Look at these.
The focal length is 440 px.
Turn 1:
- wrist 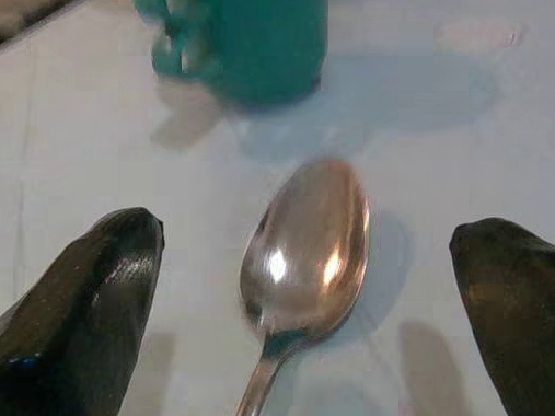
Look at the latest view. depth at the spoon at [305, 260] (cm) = 14
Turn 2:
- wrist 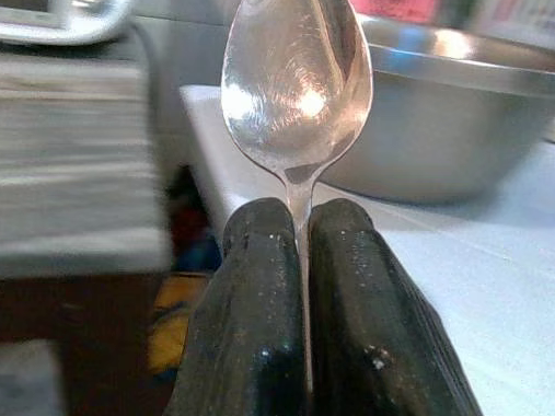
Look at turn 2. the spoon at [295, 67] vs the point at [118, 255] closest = spoon at [295, 67]
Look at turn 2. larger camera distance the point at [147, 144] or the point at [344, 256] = point at [147, 144]
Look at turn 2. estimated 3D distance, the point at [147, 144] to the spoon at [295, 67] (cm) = 25
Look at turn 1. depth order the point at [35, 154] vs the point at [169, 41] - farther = point at [35, 154]
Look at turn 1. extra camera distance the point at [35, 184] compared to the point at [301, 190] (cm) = 6
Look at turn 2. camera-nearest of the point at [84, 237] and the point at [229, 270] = point at [229, 270]
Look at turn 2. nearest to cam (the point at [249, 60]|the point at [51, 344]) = point at [249, 60]
